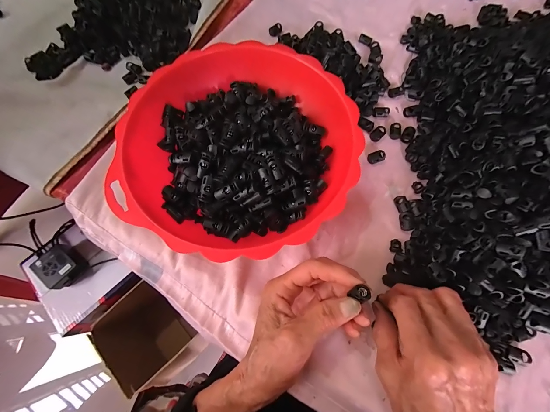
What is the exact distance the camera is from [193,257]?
28.1 centimetres

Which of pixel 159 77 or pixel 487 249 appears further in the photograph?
pixel 159 77

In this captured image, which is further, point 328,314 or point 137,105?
point 137,105

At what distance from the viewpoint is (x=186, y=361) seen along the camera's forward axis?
1.765ft

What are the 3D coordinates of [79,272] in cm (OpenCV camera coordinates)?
(-45.0, 15.4, 57.8)

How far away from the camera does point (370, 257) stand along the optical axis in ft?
0.909

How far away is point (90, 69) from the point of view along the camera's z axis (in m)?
0.370

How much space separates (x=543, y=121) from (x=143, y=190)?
0.414 m

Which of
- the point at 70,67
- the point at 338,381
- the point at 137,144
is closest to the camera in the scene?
the point at 338,381

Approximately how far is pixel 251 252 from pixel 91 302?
56.5cm

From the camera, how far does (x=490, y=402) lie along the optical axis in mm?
178

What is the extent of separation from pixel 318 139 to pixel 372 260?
0.151 metres

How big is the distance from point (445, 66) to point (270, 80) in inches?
9.26

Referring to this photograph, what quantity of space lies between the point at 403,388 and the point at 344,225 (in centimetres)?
15.4

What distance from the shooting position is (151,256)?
0.957 feet

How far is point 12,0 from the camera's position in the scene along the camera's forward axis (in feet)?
1.376

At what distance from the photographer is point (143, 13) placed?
0.375m

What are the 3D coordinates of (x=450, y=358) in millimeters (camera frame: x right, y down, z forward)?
(118, 103, 168)

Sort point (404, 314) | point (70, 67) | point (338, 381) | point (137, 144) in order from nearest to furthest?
point (404, 314) → point (338, 381) → point (137, 144) → point (70, 67)

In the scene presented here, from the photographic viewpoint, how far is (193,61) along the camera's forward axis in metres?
0.292

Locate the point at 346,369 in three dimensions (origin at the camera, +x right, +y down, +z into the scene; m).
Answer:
(0.068, 0.158, 0.240)

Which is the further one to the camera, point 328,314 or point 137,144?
point 137,144

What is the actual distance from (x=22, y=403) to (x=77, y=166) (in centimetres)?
250.0
